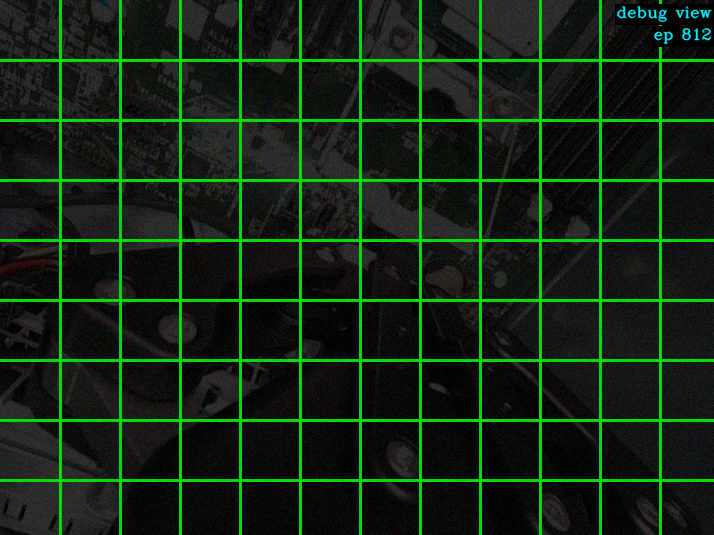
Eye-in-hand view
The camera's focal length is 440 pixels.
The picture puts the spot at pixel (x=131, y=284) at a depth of 2.9 in.
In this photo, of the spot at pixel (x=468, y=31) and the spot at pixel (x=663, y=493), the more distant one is the spot at pixel (x=468, y=31).
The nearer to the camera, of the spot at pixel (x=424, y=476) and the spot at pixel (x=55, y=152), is the spot at pixel (x=424, y=476).
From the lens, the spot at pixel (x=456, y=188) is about 7.5 in away.
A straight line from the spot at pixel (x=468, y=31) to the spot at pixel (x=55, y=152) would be 7.3 in long.
